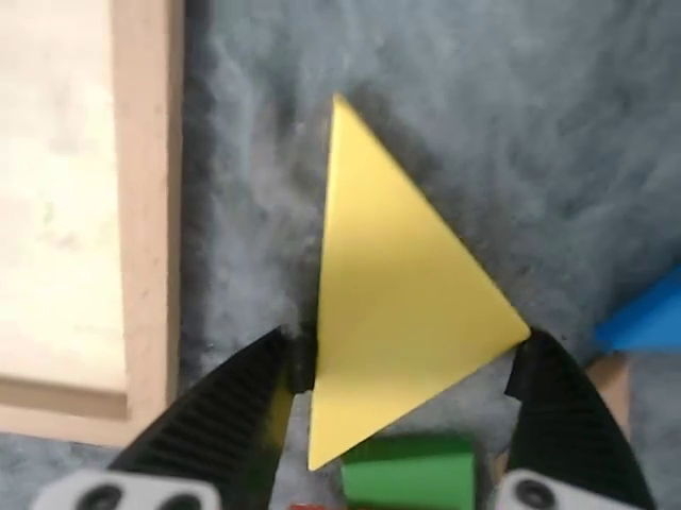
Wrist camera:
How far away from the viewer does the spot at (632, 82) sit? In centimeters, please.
Approx. 9.3cm
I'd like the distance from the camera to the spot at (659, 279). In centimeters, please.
Approx. 11.0cm
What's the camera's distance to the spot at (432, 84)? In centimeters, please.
Approx. 9.4cm
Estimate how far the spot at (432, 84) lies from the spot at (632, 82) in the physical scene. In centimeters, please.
Approx. 3.8cm
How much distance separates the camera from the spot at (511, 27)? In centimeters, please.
Approx. 8.9cm
